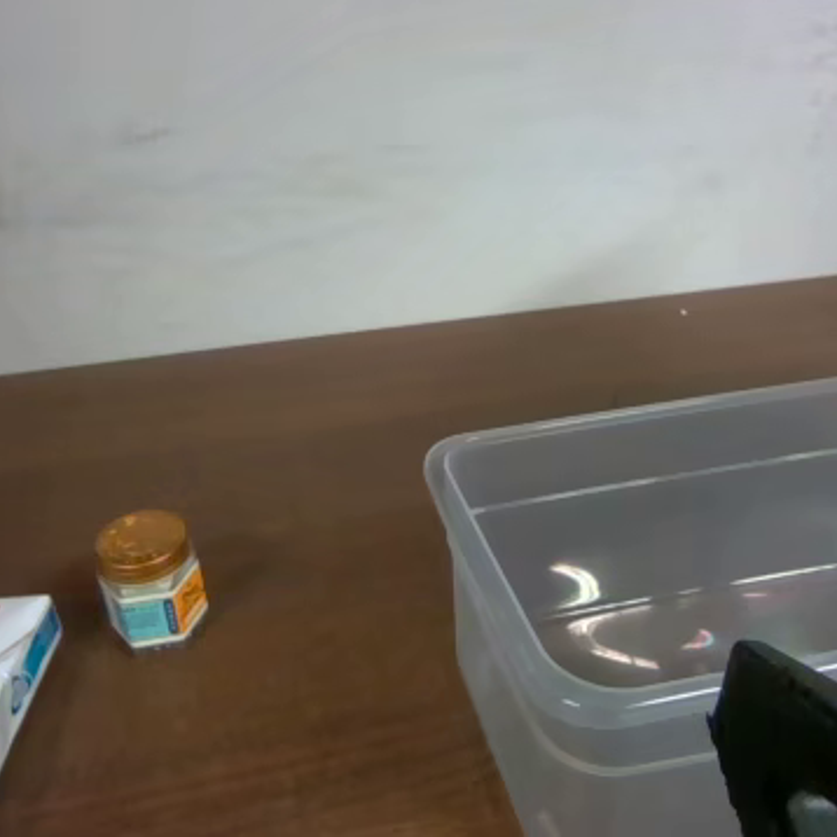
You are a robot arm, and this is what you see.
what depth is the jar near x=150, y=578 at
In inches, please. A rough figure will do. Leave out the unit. 13
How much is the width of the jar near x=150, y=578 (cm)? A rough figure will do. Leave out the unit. 4
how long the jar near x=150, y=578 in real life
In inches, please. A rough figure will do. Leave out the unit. 2
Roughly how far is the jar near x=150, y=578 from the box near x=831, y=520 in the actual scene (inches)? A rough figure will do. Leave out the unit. 12
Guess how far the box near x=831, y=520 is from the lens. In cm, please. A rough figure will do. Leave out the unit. 33
